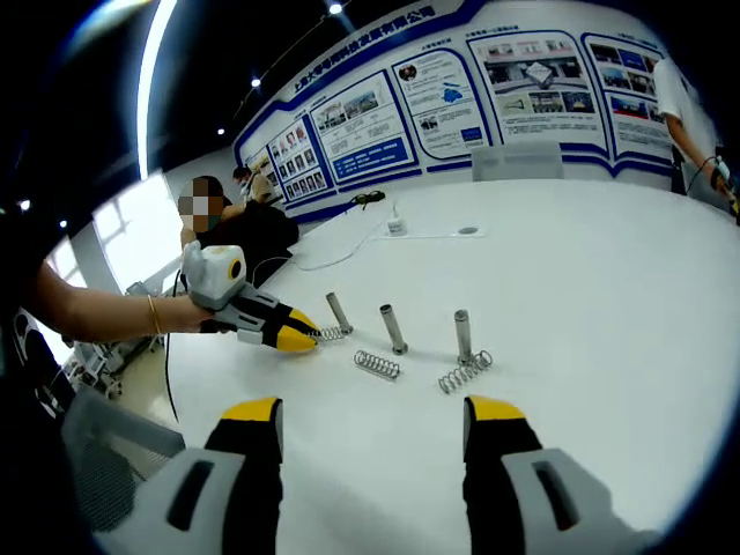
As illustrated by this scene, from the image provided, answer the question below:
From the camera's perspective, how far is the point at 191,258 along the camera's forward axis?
216 mm

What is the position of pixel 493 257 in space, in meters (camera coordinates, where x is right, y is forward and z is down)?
(0.191, 0.356, -0.046)

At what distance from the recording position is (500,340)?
21.6cm

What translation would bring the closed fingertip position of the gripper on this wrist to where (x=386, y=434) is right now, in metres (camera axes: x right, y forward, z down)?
(0.006, 0.047, 0.059)

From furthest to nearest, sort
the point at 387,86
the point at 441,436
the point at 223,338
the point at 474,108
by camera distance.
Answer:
the point at 387,86 → the point at 474,108 → the point at 223,338 → the point at 441,436

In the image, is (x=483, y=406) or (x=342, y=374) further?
(x=342, y=374)

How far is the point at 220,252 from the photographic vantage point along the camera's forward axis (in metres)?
0.244

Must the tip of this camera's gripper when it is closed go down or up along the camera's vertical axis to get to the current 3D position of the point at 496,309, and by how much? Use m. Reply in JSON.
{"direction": "up", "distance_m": 0.035}

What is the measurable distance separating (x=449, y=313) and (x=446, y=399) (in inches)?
4.63

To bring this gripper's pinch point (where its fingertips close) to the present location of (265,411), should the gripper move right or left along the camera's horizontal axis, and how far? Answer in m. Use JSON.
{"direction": "left", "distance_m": 0.050}

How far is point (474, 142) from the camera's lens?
1702 millimetres

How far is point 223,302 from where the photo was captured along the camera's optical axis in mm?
254

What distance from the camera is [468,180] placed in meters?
1.969

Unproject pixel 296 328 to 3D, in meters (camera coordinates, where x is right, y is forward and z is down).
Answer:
(-0.102, 0.306, 0.057)

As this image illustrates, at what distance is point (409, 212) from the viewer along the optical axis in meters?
0.747

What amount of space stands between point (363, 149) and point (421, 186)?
77.3 centimetres

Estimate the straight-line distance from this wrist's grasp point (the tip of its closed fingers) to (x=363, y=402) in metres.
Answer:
0.096

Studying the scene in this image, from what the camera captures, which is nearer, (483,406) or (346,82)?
(483,406)

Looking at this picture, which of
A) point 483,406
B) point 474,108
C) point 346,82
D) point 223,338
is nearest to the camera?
point 483,406

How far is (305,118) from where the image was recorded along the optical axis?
2.472 m

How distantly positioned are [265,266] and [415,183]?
2062 mm

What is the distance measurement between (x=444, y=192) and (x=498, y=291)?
0.712 m

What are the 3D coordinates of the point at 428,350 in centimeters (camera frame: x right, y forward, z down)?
(5.6, 24.0, 6.7)

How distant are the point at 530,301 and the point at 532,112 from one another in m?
1.997

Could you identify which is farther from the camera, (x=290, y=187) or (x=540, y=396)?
(x=290, y=187)

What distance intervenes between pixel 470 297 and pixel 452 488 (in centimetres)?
22.5

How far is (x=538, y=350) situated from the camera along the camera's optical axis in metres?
0.186
